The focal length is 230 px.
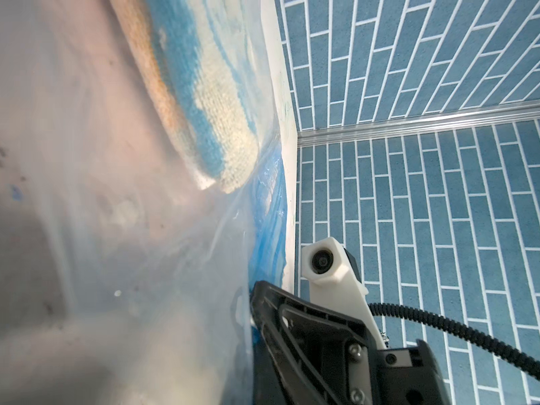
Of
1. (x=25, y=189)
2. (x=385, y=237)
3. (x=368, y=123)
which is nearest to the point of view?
(x=25, y=189)

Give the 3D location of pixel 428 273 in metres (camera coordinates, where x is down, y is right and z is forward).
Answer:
(0.161, 0.380, 0.574)

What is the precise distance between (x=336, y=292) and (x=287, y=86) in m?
0.436

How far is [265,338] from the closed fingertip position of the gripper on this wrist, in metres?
0.032

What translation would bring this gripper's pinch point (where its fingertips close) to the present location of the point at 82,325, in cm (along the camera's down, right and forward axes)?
(-2.1, -5.0, -2.8)

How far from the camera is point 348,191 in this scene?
679 millimetres

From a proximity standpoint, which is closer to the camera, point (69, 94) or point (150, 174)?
point (69, 94)

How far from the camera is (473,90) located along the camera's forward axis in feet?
1.958

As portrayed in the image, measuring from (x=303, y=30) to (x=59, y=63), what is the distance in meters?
0.495

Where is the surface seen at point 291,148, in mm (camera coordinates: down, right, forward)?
(-118, 48, 557)

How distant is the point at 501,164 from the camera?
61.7cm

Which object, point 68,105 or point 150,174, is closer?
point 68,105

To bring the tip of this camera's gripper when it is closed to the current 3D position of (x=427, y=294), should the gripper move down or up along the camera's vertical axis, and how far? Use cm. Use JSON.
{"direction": "down", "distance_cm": 14.9}

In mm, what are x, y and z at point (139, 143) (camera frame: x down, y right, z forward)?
(-20, -49, 82)

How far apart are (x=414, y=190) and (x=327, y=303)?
1.956 feet

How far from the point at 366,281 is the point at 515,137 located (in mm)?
497

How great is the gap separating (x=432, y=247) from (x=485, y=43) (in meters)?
0.402

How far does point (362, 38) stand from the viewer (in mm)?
476

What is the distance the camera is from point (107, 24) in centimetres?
7.4

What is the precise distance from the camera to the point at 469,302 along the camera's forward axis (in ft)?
1.771

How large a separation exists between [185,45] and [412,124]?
28.93 inches

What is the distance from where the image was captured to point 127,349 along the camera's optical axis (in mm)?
77

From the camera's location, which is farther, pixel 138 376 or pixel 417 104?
pixel 417 104

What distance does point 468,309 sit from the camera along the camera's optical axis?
536 millimetres

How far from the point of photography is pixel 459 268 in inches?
22.24

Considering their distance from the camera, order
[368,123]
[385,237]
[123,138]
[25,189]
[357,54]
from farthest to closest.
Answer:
[368,123] > [385,237] > [357,54] > [123,138] > [25,189]

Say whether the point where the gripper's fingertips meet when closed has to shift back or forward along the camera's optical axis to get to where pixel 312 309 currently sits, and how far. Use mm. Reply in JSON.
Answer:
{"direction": "forward", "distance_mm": 46}
